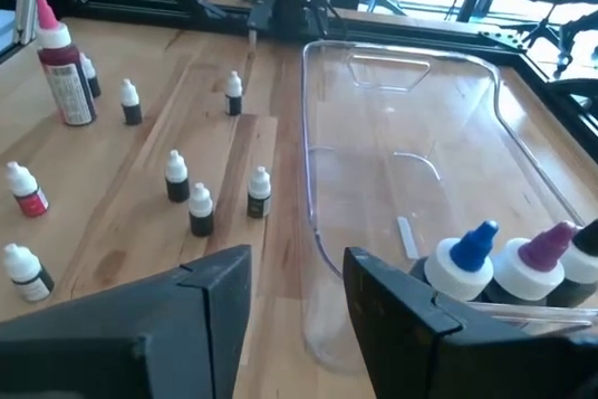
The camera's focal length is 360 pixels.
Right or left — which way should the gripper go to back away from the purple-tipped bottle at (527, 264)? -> Left.
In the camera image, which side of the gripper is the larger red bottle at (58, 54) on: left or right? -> Left.
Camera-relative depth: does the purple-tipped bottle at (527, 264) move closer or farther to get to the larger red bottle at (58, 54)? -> Farther.
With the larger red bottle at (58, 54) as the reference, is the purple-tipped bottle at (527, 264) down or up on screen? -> Down.
